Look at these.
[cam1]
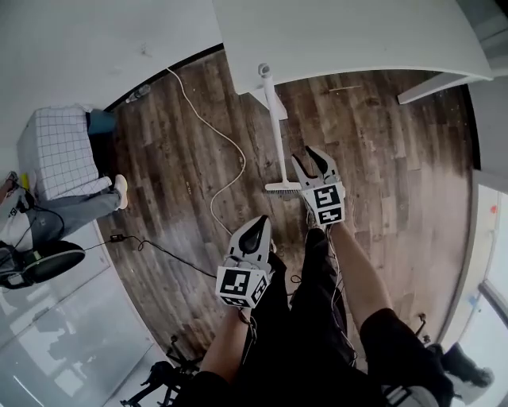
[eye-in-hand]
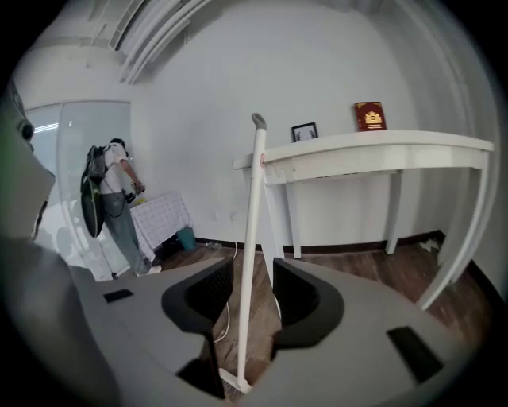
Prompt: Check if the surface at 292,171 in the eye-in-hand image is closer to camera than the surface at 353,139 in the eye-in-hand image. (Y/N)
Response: N

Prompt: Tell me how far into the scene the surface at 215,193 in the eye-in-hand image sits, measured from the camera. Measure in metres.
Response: 1.092 m

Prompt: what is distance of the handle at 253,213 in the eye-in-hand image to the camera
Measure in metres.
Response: 0.175 m

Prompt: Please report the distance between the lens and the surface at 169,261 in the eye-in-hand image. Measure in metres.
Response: 1.119 m

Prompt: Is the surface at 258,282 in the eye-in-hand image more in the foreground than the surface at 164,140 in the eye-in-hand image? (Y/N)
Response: Y

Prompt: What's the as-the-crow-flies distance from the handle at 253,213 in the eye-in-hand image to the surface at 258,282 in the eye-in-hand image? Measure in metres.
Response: 0.792 m

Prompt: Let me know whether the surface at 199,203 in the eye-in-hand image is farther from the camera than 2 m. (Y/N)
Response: N

